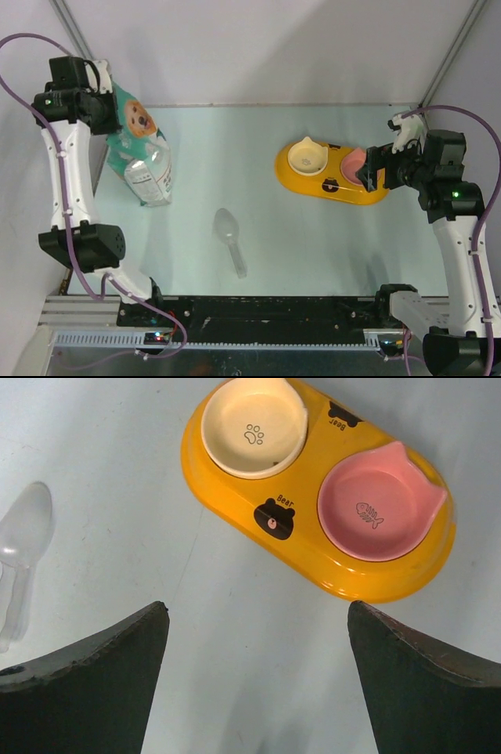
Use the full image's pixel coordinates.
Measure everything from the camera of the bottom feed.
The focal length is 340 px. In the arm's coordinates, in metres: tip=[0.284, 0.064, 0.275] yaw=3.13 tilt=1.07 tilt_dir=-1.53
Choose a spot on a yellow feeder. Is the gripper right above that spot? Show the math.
Yellow feeder: at (377, 580)
Where the gripper would land: (283, 620)
Offset right in the picture ~ 0.109 m
Offset up in the picture ~ 0.042 m
Picture right, in the arm's axes = (cos(yaw), sin(yaw)) = (cos(3.13), sin(3.13)) = (-1.000, 0.012)
Picture up, in the arm's axes = (-sin(yaw), cos(yaw)) = (-0.012, -1.000)
Move = offset right * picture right + offset up * picture up = 0.109 * (-1.000, 0.012) + 0.042 * (-0.012, -1.000) = (-0.110, -0.041) m
New position = tip + move = (0.284, 0.064) + (-0.110, -0.041) = (0.174, 0.023) m
Length of the move = sqrt((-0.110)**2 + (-0.041)**2) = 0.117 m
Lined up (within 0.02 m)? 0.117 >= 0.02, so no
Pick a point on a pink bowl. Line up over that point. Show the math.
Pink bowl: at (377, 503)
Where the gripper would land: (283, 620)
Offset right in the picture ~ 0.117 m
Offset up in the picture ~ 0.135 m
Picture right, in the arm's axes = (cos(yaw), sin(yaw)) = (cos(3.13), sin(3.13)) = (-1.000, 0.012)
Picture up, in the arm's axes = (-sin(yaw), cos(yaw)) = (-0.012, -1.000)
Move = offset right * picture right + offset up * picture up = 0.117 * (-1.000, 0.012) + 0.135 * (-0.012, -1.000) = (-0.119, -0.134) m
New position = tip + move = (0.284, 0.064) + (-0.119, -0.134) = (0.165, -0.070) m
Length of the move = sqrt((-0.119)**2 + (-0.134)**2) = 0.179 m
Lined up already (within 0.02 m)? 0.179 >= 0.02, so no
